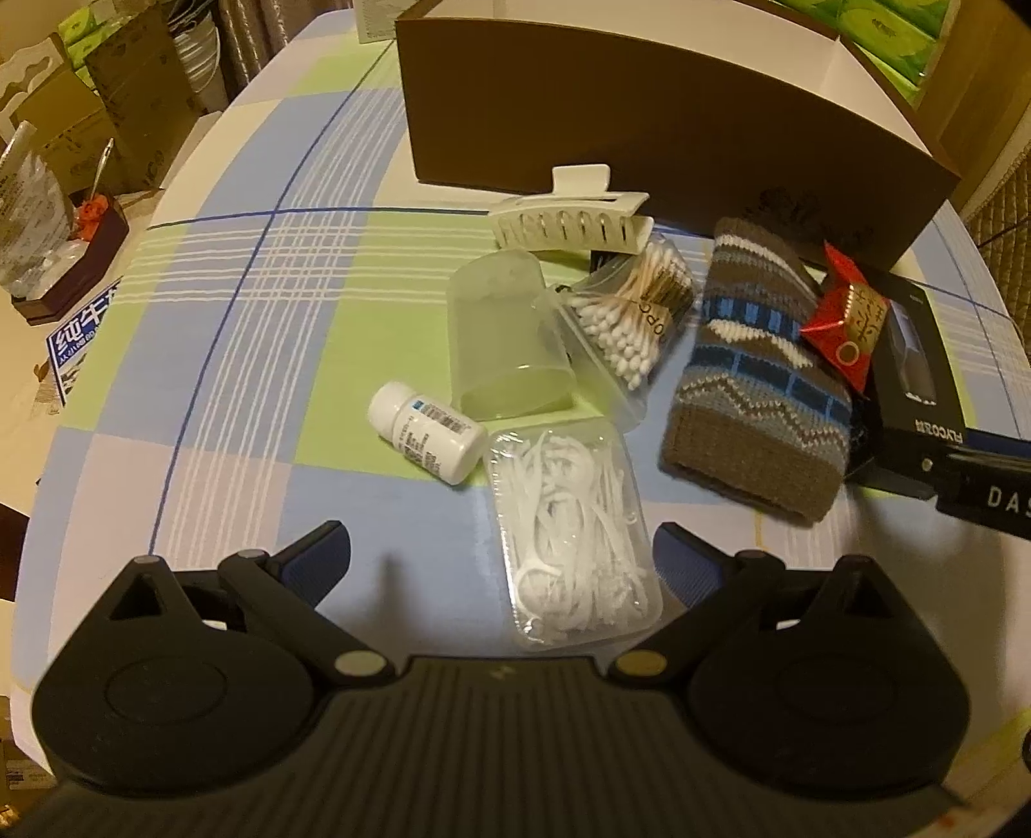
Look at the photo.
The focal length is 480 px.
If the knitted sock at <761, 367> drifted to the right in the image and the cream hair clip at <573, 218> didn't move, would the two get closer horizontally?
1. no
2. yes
1

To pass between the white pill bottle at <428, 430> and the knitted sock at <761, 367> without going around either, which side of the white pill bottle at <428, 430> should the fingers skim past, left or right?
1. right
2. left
1

